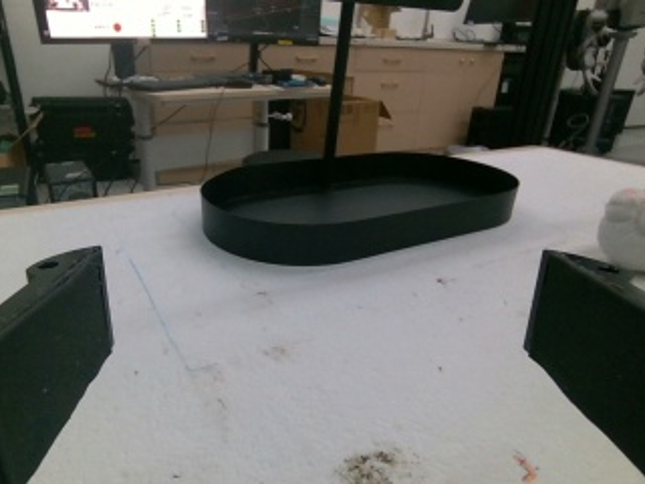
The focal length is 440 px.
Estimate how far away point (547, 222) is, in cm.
38.0
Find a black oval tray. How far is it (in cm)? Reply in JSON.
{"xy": [305, 212], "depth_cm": 38.8}
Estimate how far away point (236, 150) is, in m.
2.106
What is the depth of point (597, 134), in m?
3.177
